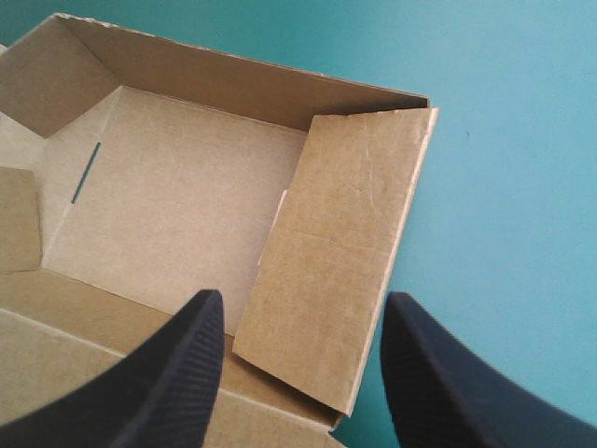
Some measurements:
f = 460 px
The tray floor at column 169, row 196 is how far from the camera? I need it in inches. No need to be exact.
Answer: Looks like 16 inches.
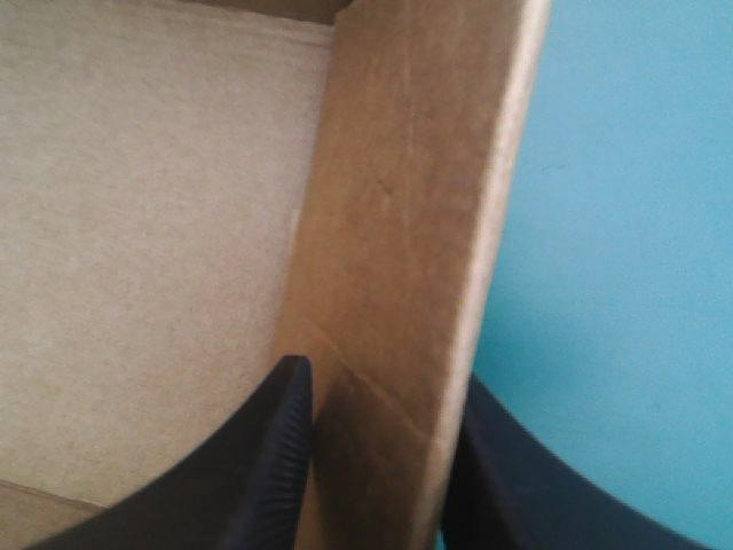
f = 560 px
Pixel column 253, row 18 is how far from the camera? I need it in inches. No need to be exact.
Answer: Looks like 7 inches.
